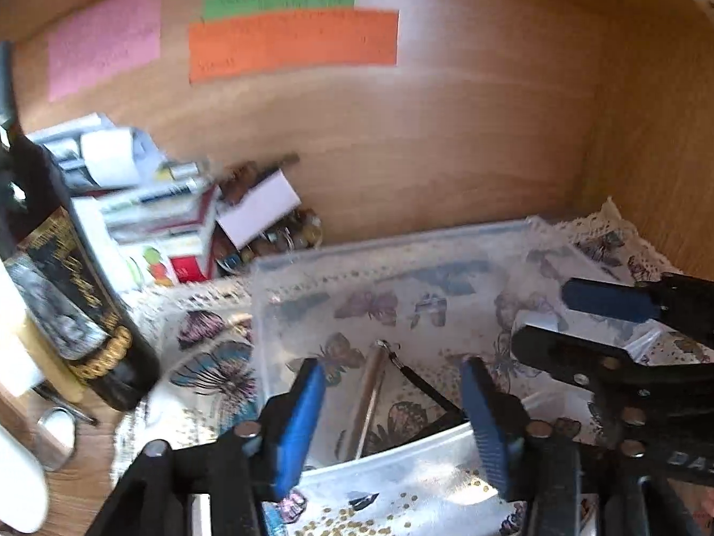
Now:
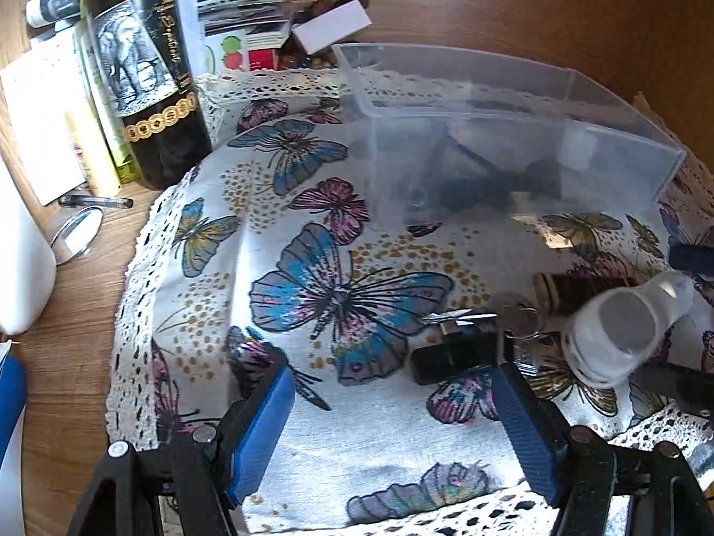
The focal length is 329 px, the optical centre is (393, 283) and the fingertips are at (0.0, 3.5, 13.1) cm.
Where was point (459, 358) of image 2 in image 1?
out of view
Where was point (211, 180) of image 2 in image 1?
[162, 424]
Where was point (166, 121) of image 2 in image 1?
[104, 365]
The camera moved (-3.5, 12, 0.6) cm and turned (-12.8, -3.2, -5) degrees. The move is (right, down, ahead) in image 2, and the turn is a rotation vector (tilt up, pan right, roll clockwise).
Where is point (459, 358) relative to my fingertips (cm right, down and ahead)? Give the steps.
Match in image 1: out of view, so can't triangulate
Depth by eye ≈ 13.7 cm
Right of the camera = (x − centre x) × depth ÷ focal length = (459 − 393) × 13.7 ÷ 329 = 2.7 cm
Down from the camera = (y − centre y) × depth ÷ focal length = (358 − 283) × 13.7 ÷ 329 = 3.1 cm
From the fingertips = (right, down, depth) − fingertips = (2.7, 3.1, 13.7) − (0.0, 3.5, 13.1) = (2.7, -0.4, 0.6) cm
Would closing now pinch that exact spot? maybe
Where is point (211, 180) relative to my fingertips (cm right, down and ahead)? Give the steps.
Match in image 1: (162, 424)
Lens distortion: too large to triangulate
Depth by eye ≈ 19.9 cm
Right of the camera ≈ -13.0 cm
Down from the camera ≈ -7.3 cm
From the fingertips = (right, down, depth) − fingertips = (-13.0, -7.3, 19.9) − (0.0, 3.5, 13.1) = (-13.0, -10.8, 6.8) cm
Would closing now pinch that exact spot? no
